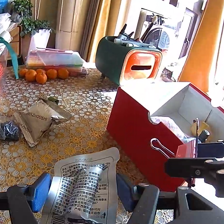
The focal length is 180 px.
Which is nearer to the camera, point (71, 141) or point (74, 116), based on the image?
point (71, 141)

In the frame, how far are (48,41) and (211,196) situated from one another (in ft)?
6.35

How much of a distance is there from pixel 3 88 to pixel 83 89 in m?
0.24

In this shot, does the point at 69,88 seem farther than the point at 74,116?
Yes

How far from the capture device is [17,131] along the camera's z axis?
31.9cm

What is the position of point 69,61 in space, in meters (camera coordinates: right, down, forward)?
(-0.138, -0.170, 0.583)

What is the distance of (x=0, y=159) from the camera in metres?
0.27

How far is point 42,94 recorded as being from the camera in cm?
47.5

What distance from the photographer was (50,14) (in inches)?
64.27

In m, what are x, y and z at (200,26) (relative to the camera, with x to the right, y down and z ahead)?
(0.424, -0.398, 0.708)

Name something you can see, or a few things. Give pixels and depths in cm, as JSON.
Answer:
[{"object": "green-orange holder", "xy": [131, 64], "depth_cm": 55.1}, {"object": "tan snack bag", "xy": [38, 121], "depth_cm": 33.6}, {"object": "clip", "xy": [186, 149], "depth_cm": 18.0}, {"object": "silver snack packet", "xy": [84, 187], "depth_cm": 13.1}, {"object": "dark packet", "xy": [6, 129], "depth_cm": 29.7}]

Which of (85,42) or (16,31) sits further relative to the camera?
(85,42)

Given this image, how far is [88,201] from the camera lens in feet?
0.41

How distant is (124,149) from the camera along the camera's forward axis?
367mm

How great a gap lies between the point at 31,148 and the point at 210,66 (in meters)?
0.80

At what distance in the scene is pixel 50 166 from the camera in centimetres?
29.2

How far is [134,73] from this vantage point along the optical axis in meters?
0.58

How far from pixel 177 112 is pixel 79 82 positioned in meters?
0.33
